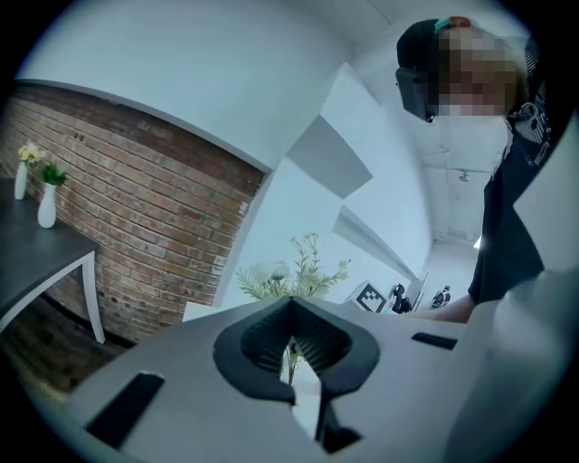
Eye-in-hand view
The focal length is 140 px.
**Question:** Would you say pixel (175,241) lies more than 30 centimetres from where the camera is? Return JSON.
**Answer:** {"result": true}

**Question:** Pixel (195,227) vs pixel (409,165): is the first one farther from the camera? Return JSON.
**Answer:** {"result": false}

**Question:** closest to cam between pixel (378,141) and pixel (373,207)? Return JSON.
**Answer:** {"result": "pixel (378,141)"}

**Question:** Assess if pixel (349,225) is at a larger distance from the camera than pixel (336,216). Return JSON.
**Answer:** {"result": true}

**Question:** what is distance between pixel (409,165) and pixel (378,141)
In cm, please. Return JSON.
**Answer:** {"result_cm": 125.9}

